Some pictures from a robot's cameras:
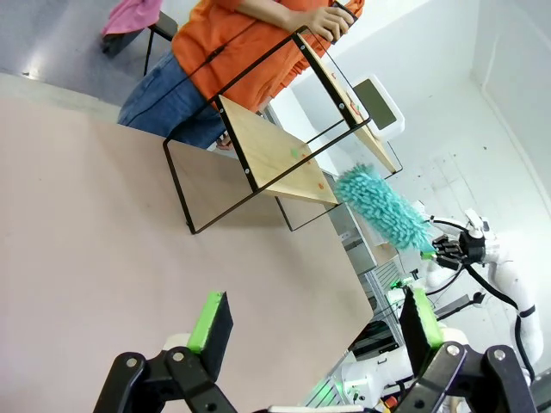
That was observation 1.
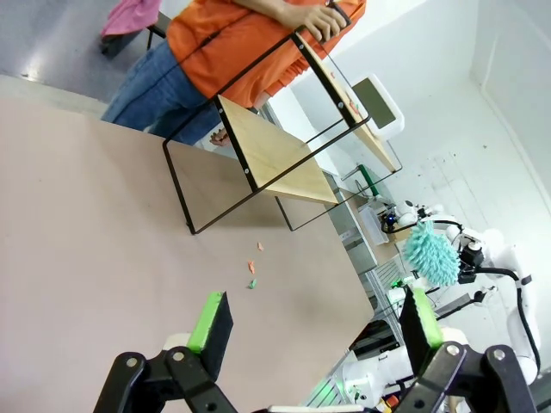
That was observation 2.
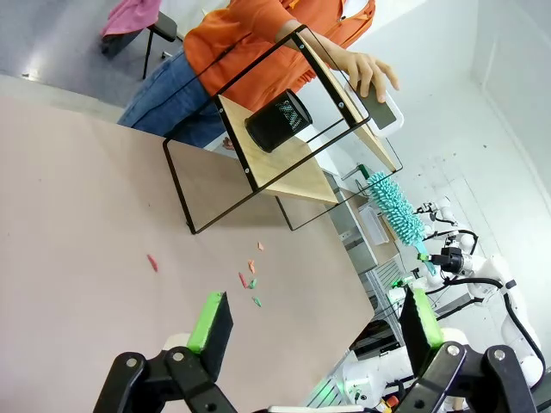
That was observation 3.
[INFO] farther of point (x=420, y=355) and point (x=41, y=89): Point (x=41, y=89)
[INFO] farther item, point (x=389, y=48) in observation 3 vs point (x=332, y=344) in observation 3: Point (x=389, y=48) in observation 3
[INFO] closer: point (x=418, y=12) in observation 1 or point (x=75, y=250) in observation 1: Point (x=75, y=250) in observation 1
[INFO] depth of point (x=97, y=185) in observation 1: 41.9 centimeters
